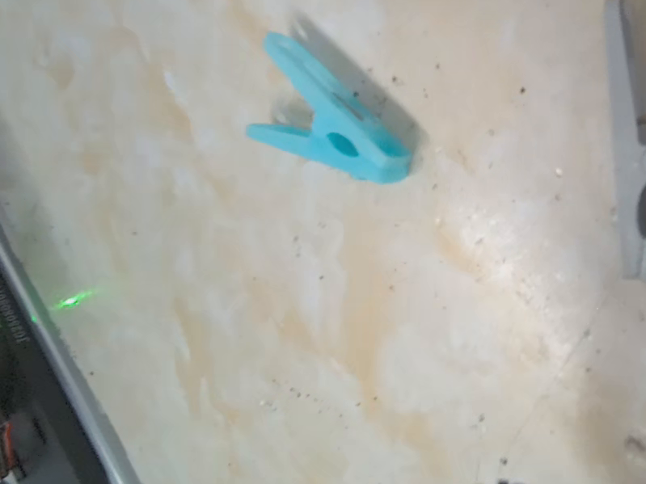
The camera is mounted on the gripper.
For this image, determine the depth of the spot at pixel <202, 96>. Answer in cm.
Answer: It's about 21.2 cm away.
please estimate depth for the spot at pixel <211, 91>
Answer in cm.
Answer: Its depth is about 20.8 cm.
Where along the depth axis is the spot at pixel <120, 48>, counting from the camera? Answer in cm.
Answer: Approximately 24.1 cm.
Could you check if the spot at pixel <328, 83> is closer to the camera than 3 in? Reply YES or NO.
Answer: NO
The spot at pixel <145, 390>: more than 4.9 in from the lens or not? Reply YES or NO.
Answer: YES
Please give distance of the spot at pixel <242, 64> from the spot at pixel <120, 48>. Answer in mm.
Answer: ~72 mm
